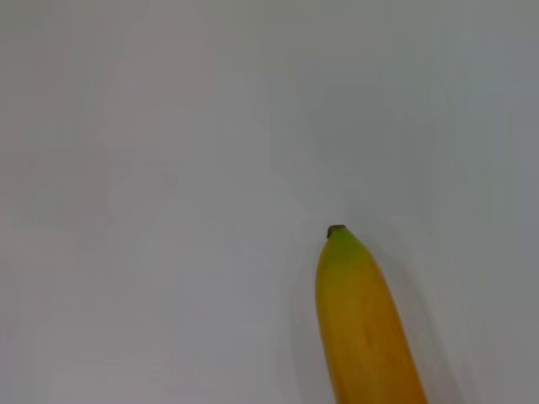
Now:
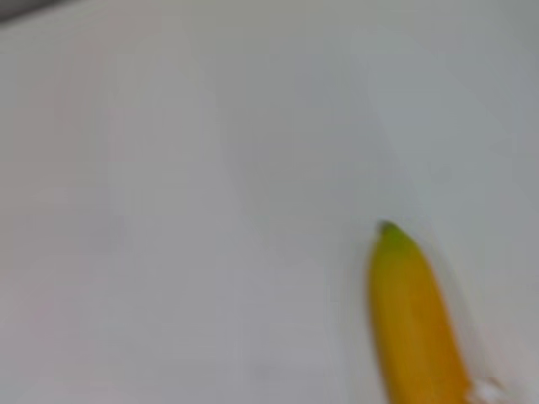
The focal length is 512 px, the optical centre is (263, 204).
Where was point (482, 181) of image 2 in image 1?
[528, 135]
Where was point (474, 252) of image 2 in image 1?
[510, 214]
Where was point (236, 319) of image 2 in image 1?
[242, 270]
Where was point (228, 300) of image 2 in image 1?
[235, 251]
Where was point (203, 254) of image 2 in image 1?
[212, 200]
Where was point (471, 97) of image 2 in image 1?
[523, 39]
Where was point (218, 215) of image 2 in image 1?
[230, 159]
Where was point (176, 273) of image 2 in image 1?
[183, 219]
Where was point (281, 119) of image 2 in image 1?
[306, 57]
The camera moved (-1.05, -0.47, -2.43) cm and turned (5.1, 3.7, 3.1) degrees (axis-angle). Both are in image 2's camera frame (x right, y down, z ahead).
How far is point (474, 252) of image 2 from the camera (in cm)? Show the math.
Same point in image 1: (510, 214)
Lens distortion: small
With the camera's turn undone = (510, 214) rotated by (-5.1, -3.7, -3.1) degrees = (473, 247)
Shift in y = 247 - 252 = -5 px, too small to triangulate
Depth by eye ~ 29.1 cm
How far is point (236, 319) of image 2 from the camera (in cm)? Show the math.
Same point in image 1: (242, 270)
Lens distortion: small
With the camera's turn undone = (242, 270) rotated by (-5.1, -3.7, -3.1) degrees = (213, 319)
Shift in x = 213 - 236 = -23 px
Pixels from centre = 213 - 263 = -50 px
Depth = (focal length * move right - pixels from centre * move ahead) / shift = (512 * (-1.05) - (-50) * (-2.43)) / (-23) = (-537.6 - 121.5) / (-23) = -659.1 / (-23) = 28.7 cm
